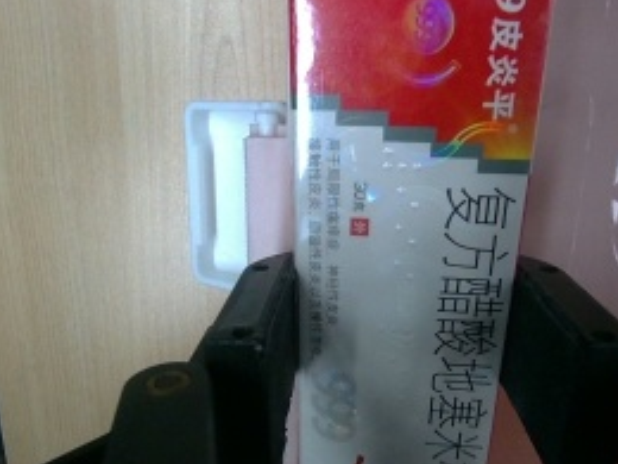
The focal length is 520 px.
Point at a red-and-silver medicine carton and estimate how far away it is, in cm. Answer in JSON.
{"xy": [419, 60], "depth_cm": 8.1}
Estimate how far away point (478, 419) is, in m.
0.097
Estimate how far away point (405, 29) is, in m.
0.080
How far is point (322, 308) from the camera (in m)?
0.095
